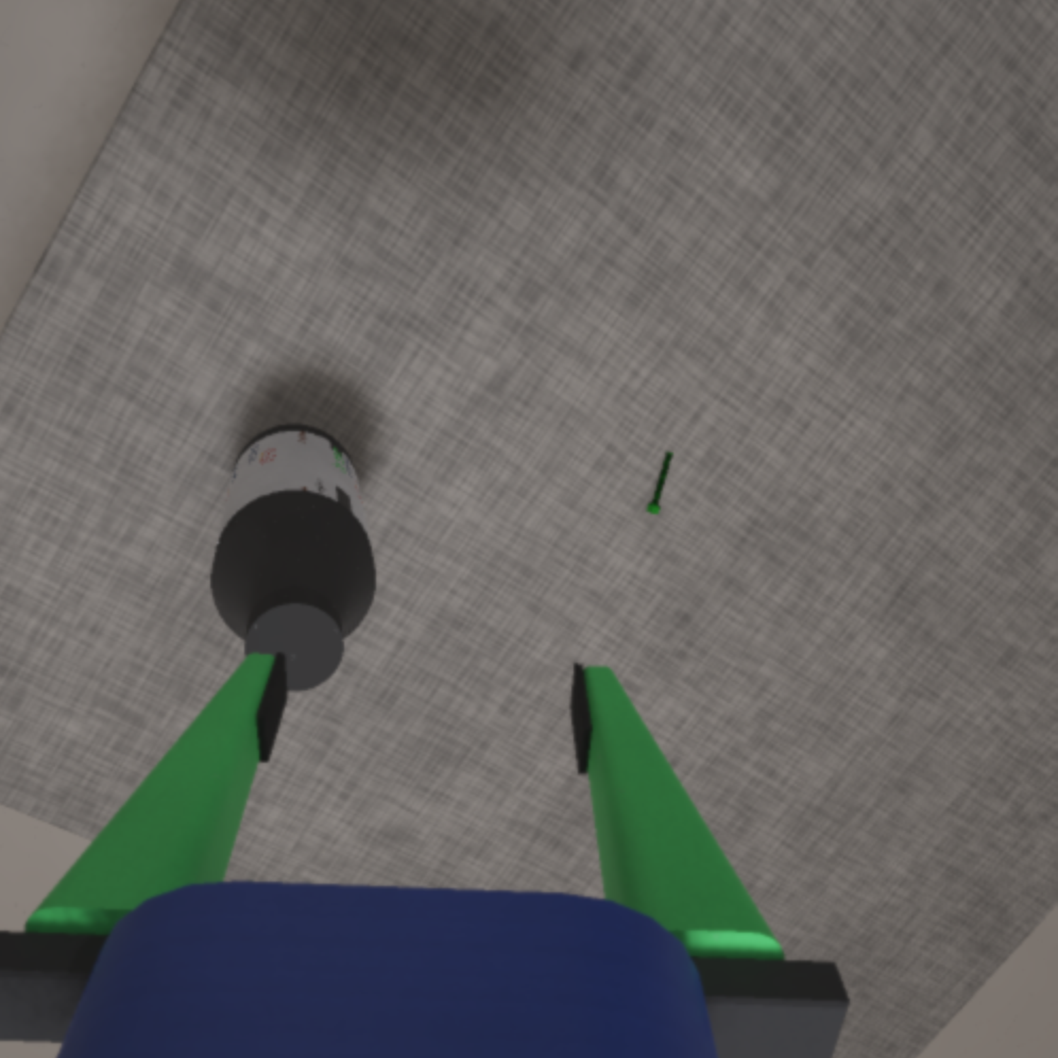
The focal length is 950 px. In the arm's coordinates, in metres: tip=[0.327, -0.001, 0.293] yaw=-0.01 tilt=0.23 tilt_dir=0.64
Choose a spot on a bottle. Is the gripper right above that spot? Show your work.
Bottle: at (294, 551)
Where the gripper would land: (345, 371)
Gap right in the picture ≈ -0.025 m
Gap up in the picture ≈ -0.034 m
Picture right, in the arm's axes = (cos(yaw), sin(yaw)) = (cos(-0.01), sin(-0.01)) = (1.000, -0.010)
Picture up, in the arm's axes = (-sin(yaw), cos(yaw)) = (0.010, 1.000)
Move = gap right × picture right + gap up × picture up = -0.025 × (1.000, -0.010) + (-0.034) × (0.010, 1.000) = (-0.025, -0.034) m
Target = tip + move = (0.327, -0.001) + (-0.025, -0.034) = (0.302, -0.035) m
Length of the move = √((-0.025)² + (-0.034)²) = 0.042 m
Lined up (within 0.02 m)? 0.042 ≥ 0.02, so no
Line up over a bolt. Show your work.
Bolt: at (659, 485)
Where the gripper would land: (345, 371)
Gap right in the picture ≈ 0.156 m
Gap up in the picture ≈ -0.057 m
Picture right, in the arm's axes = (cos(yaw), sin(yaw)) = (cos(-0.01), sin(-0.01)) = (1.000, -0.010)
Picture up, in the arm's axes = (-sin(yaw), cos(yaw)) = (0.010, 1.000)
Move = gap right × picture right + gap up × picture up = 0.156 × (1.000, -0.010) + (-0.057) × (0.010, 1.000) = (0.155, -0.059) m
Target = tip + move = (0.327, -0.001) + (0.155, -0.059) = (0.482, -0.060) m
Length of the move = √(0.155² + (-0.059)²) = 0.166 m
Lined up already (within 0.02 m)? 0.166 ≥ 0.02, so no
